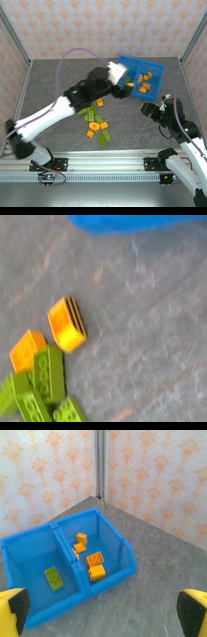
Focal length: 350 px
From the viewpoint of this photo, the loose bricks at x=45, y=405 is 42 centimeters away.
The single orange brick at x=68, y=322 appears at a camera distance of 41 centimeters.
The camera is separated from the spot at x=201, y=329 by 31 centimeters.
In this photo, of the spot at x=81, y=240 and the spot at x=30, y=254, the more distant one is the spot at x=30, y=254.
